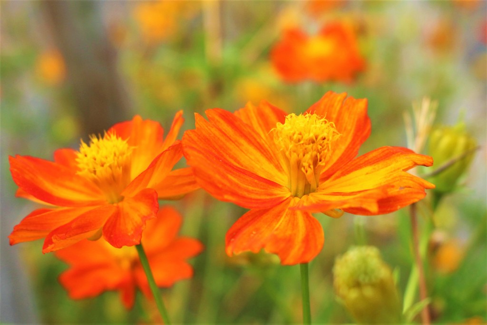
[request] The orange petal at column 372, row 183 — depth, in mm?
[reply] 143 mm
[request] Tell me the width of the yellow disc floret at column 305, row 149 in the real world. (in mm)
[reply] 12 mm
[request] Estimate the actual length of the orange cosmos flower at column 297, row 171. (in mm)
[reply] 51 mm
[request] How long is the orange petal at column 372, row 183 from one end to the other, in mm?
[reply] 30 mm
